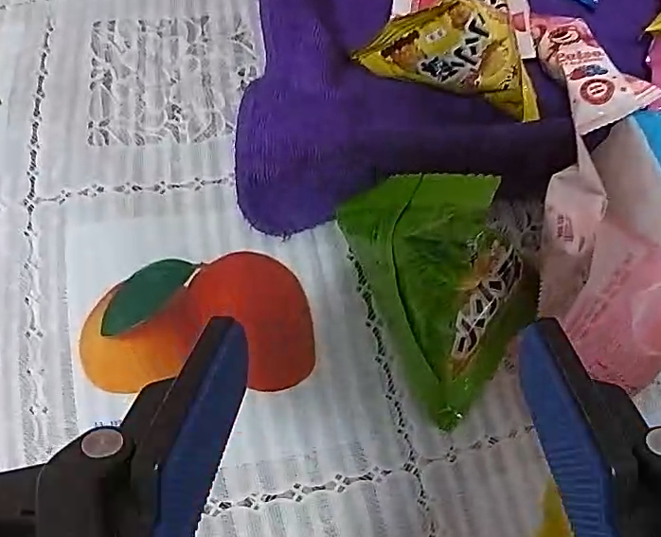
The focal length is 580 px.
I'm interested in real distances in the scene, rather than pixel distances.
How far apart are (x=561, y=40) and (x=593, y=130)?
0.064 meters

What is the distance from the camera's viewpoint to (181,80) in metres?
0.243

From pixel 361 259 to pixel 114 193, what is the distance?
0.099 metres

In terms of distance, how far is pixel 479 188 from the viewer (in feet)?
0.561

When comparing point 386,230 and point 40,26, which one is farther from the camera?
point 40,26

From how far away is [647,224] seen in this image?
0.193 meters

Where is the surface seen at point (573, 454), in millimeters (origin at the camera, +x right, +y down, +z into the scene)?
(37, 30, 83)

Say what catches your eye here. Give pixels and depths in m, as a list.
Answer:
- green snack packet (452, 291): 0.181 m
- purple towel (300, 111): 0.196 m

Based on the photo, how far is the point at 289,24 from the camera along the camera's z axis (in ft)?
0.707

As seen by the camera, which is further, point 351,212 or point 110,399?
point 351,212

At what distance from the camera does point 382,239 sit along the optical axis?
0.621 ft

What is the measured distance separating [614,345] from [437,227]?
72 mm

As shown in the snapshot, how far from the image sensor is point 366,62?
24.5cm

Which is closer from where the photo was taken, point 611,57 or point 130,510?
point 130,510

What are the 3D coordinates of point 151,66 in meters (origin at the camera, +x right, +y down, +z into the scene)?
(-0.083, -0.089, 0.244)

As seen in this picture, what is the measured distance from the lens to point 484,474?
19.1cm

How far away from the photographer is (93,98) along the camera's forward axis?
0.231 metres

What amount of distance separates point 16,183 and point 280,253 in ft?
0.368
